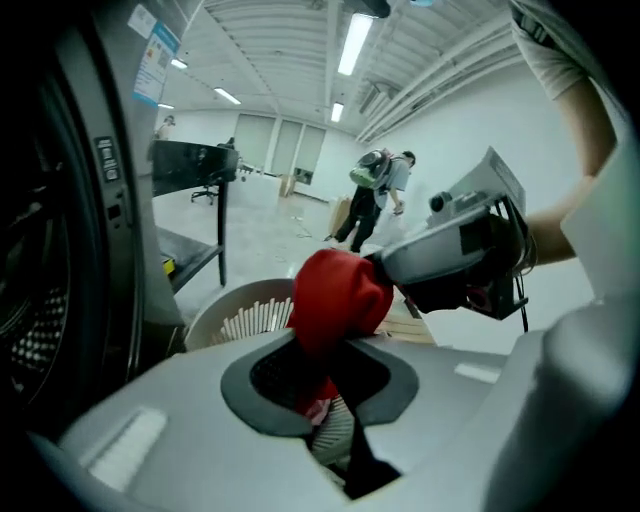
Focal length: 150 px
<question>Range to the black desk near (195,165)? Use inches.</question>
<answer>About 14.5in</answer>
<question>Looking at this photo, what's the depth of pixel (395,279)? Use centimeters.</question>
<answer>About 9.0cm</answer>
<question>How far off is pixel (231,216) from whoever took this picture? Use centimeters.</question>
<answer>About 198.5cm</answer>
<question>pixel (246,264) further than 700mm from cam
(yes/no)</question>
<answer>Yes</answer>
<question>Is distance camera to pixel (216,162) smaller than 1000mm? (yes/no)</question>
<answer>Yes</answer>
